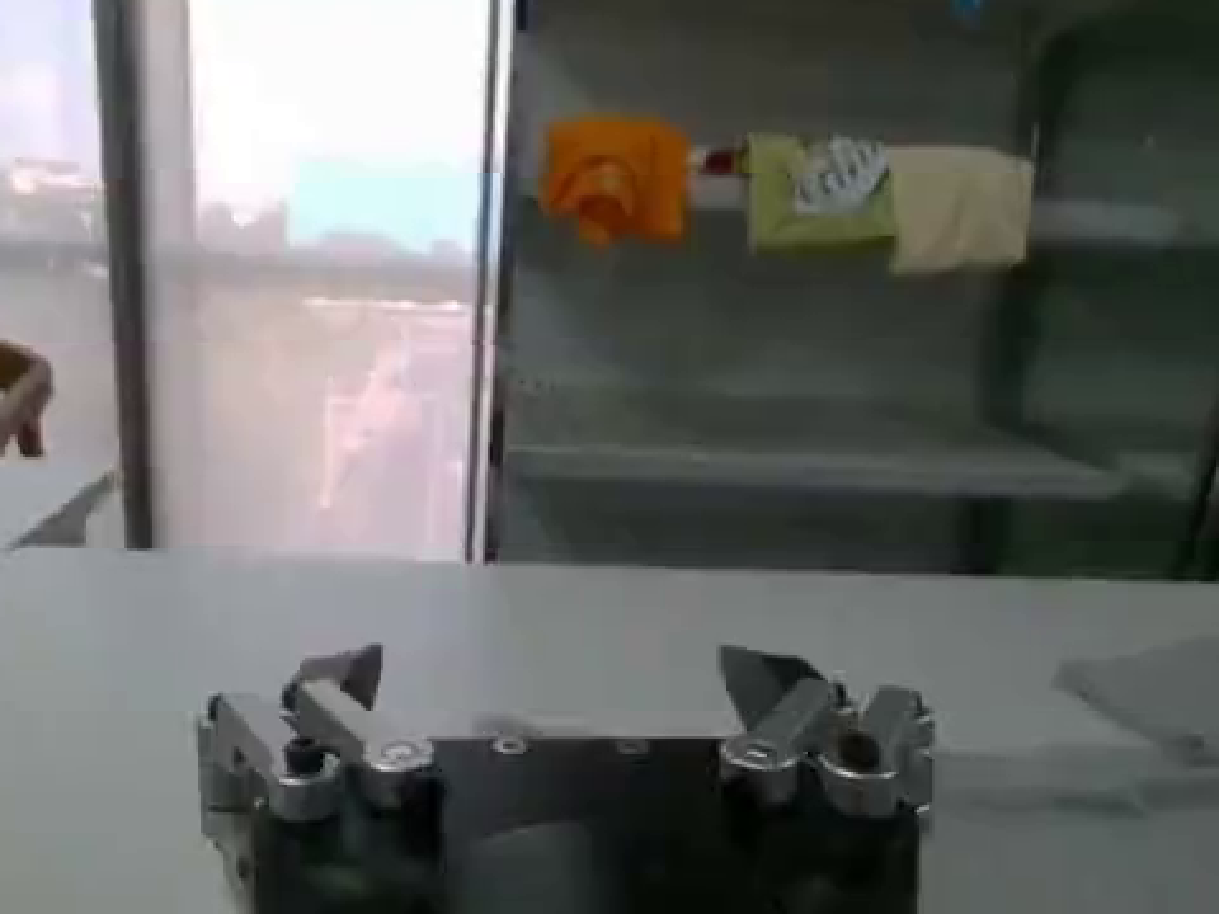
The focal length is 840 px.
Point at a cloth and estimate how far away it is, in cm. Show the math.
Pixel: (618, 158)
Opposite edges: (542, 181), (686, 181)
Size in the image = 686 - 542 = 144 px
True size ≈ 18.1 cm
Distance from the camera = focal length × true size / size in the image = 840 × 18.1 / 144 = 105.6 cm
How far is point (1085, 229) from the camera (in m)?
1.121
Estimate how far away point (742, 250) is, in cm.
144.8
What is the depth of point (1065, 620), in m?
0.558
